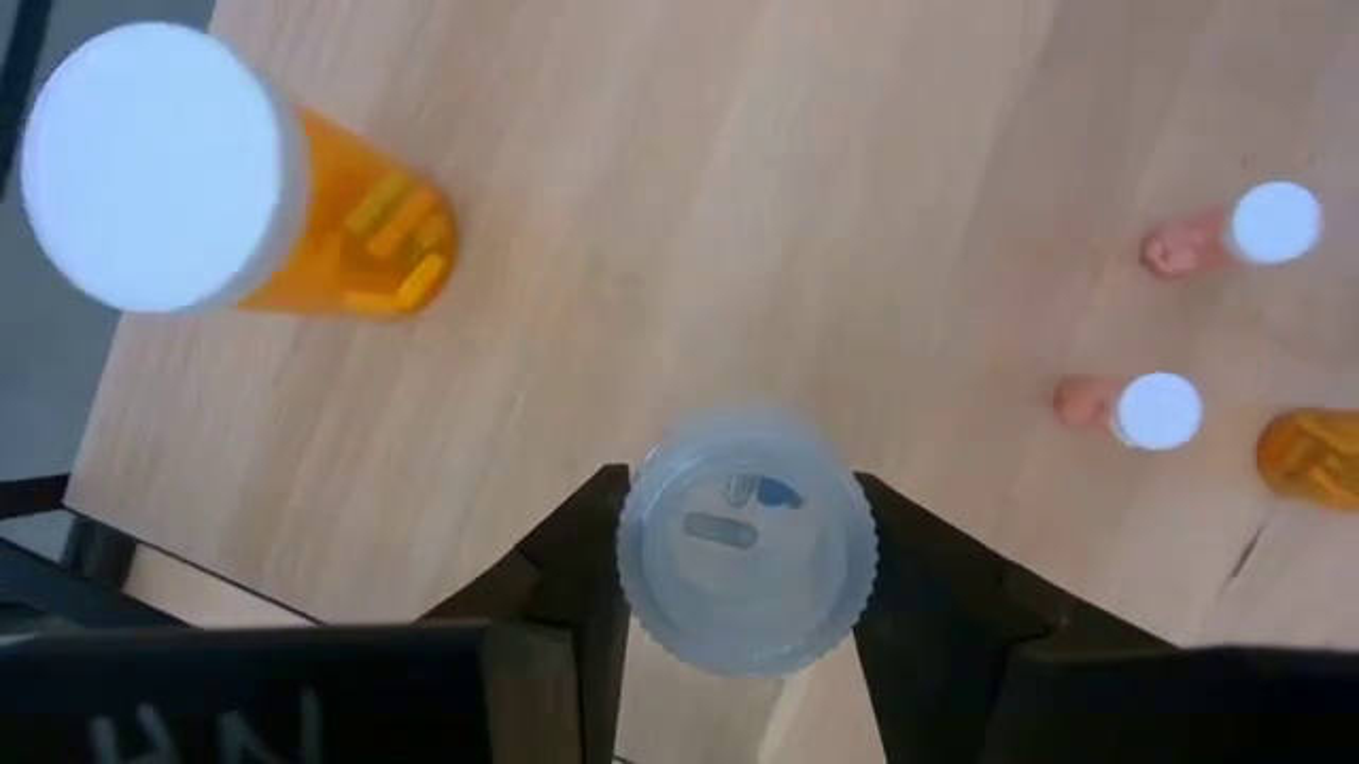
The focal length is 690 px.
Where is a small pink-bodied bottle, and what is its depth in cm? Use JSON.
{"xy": [1143, 410], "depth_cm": 23.2}
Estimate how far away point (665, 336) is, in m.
0.162
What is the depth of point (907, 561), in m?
0.076
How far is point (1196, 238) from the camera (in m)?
0.271
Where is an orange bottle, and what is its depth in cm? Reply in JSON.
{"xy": [1309, 438], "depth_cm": 26.4}
